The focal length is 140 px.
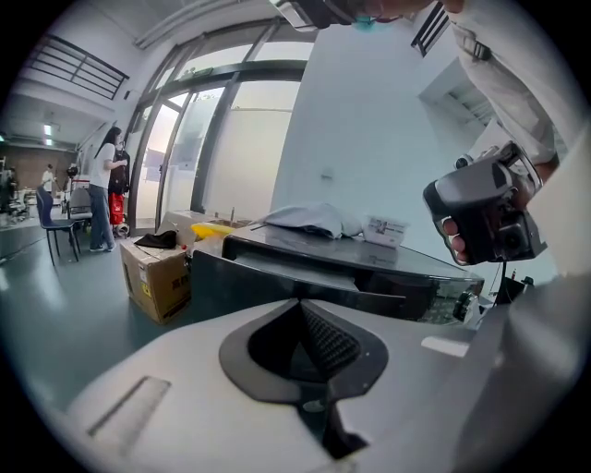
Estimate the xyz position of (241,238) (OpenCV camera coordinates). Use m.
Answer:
(-0.075, 0.007, 0.180)

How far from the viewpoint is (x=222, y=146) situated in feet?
4.18

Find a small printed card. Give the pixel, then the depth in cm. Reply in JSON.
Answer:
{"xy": [387, 230], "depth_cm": 40.2}

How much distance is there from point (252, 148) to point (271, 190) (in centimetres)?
50.3

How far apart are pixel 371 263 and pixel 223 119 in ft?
6.40

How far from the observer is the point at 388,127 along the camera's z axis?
85.9cm

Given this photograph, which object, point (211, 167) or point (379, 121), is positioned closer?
point (379, 121)

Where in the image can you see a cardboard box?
[155, 278]

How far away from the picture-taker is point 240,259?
0.581 ft

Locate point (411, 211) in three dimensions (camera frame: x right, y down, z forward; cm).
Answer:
(94.0, -18.6, 95.4)

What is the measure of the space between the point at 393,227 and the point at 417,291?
0.30m

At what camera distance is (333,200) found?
987 mm

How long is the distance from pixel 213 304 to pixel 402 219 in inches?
50.11

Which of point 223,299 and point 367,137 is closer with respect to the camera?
point 223,299

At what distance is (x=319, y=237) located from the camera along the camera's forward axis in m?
0.30

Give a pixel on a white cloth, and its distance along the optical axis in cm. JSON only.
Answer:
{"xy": [309, 221], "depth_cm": 33.9}

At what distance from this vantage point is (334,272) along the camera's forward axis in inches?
6.68

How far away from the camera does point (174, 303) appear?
73.1 cm

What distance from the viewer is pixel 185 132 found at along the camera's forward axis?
1248 mm

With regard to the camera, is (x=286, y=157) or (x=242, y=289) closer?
(x=242, y=289)
